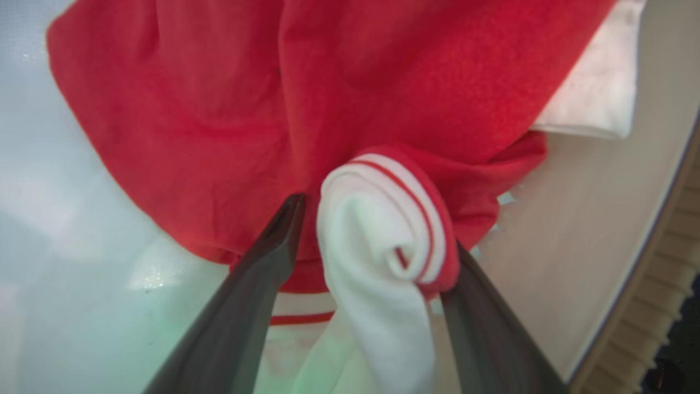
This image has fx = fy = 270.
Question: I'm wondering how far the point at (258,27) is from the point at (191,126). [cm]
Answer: 4.4

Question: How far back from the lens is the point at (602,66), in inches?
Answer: 3.2

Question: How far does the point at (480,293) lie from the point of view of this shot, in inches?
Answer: 2.5

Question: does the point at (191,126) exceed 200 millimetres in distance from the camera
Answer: No.

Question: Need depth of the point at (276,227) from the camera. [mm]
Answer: 84

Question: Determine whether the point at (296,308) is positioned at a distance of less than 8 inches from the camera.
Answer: Yes.

